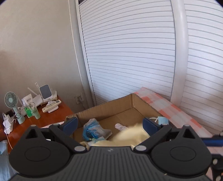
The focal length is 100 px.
Input: For the wooden nightstand at pixel <48, 115> and the cardboard box at pixel <111, 110>, which is farther from the camera?
Output: Farther: the wooden nightstand
Input: the camera and the blue tasselled pouch at pixel <90, 129> more than 12 cm apart?
Output: Yes
Input: Is the spot at <135, 26> more distant from the camera than 20 cm?
Output: Yes
Input: Estimate the real-world distance between the blue tasselled pouch at pixel <90, 129> and the wooden nightstand at pixel <48, 115>. Report lengths in cm.
Output: Close to 37.9 cm.
Input: For this image, determine the depth of the spot at <145, 110>. Report lengths in cm.
Output: 31.9 cm.
Input: What is the distance between the camera and the spot at <66, 125> (cm)?
Output: 10.5 cm from the camera.
Input: What's the spatial distance between the spot at <66, 125> and the cardboard box at pixel <111, 110> (cm)?
Output: About 26.4 cm apart.
Input: What is the depth value of the spot at <88, 69> (cm)?
Output: About 89.7 cm.
